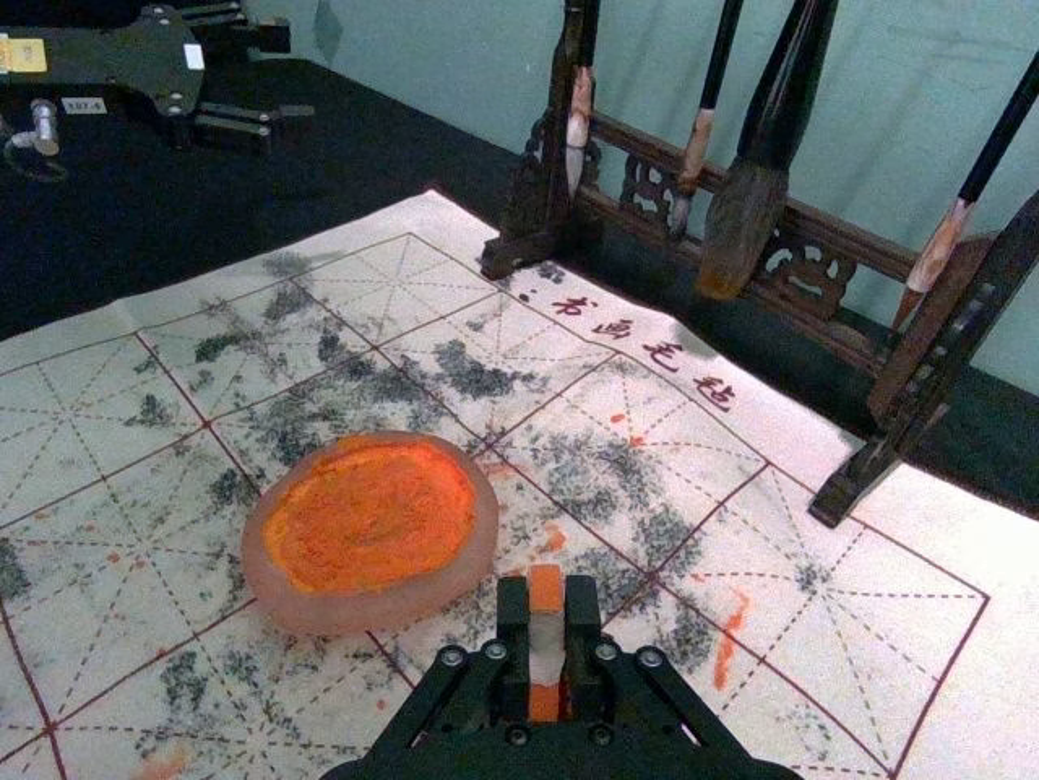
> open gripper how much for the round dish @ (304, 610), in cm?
10.2 cm.
